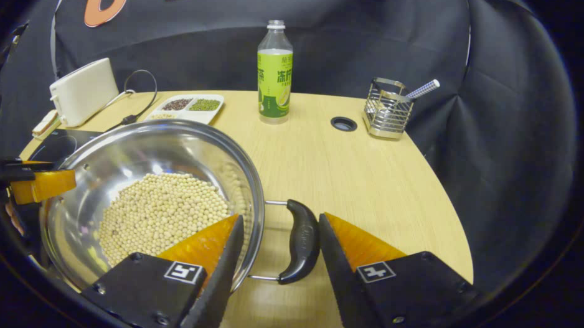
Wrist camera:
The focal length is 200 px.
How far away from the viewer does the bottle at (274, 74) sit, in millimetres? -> 326
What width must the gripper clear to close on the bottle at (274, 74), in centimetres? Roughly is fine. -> 6
